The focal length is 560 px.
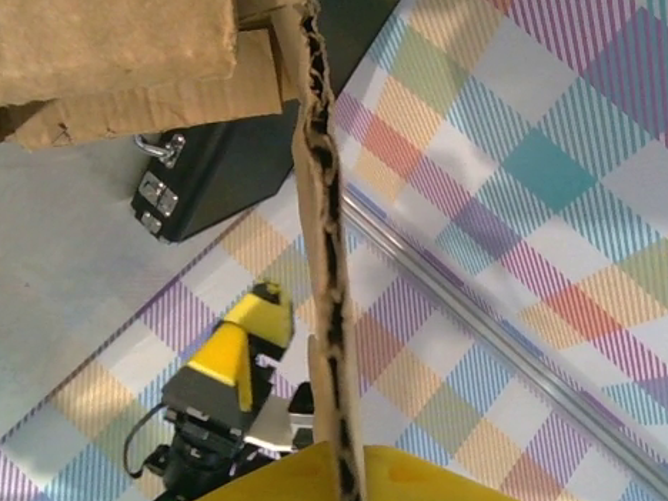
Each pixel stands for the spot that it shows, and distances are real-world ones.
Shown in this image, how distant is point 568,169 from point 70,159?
479 millimetres

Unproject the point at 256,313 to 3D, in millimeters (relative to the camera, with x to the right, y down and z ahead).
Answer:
(-61, 50, 447)

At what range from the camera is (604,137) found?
52.9 centimetres

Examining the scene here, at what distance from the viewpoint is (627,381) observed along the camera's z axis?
805mm

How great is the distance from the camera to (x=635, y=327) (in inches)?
27.57

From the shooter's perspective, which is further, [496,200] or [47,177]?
[496,200]

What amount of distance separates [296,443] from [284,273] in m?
0.562

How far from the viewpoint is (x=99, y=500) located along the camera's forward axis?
0.809m

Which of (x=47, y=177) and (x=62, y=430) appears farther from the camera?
(x=62, y=430)

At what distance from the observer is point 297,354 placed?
0.920m

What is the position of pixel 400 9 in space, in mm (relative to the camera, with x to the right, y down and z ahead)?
(71, -255, 594)

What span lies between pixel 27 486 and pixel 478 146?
77.8 cm

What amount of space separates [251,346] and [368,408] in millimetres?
500

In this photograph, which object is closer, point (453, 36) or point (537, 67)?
point (537, 67)

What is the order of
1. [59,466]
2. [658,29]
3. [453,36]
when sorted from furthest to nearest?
1. [59,466]
2. [453,36]
3. [658,29]

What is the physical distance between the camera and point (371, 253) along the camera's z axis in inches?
39.22

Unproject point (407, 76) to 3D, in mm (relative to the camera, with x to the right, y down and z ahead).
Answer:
(88, -206, 666)

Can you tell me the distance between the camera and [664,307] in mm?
635

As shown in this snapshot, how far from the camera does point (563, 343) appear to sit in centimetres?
85.3

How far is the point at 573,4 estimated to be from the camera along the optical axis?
0.457 metres

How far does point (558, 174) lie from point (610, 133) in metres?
0.091

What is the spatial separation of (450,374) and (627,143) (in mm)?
536

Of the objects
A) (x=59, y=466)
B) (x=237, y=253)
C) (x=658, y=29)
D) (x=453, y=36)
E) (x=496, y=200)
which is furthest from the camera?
(x=237, y=253)
